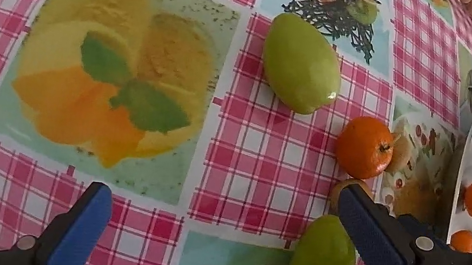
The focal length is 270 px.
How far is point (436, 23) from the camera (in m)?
0.23
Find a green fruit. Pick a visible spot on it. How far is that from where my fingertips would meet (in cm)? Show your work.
Where the fingertips would meet: at (223, 175), depth ~ 13.1 cm
Green fruit: at (302, 69), depth ~ 12.7 cm
Forward = object depth - fingertip depth = 12.7 - 13.1 = -0.4 cm
Right of the fingertips ~ 3.8 cm
Down from the fingertips ~ -5.1 cm
Total distance = sqrt(forward**2 + right**2 + down**2) = sqrt((-0.4)**2 + 3.8**2 + (-5.1)**2) = 6.4 cm
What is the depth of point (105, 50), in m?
0.13
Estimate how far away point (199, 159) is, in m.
0.14
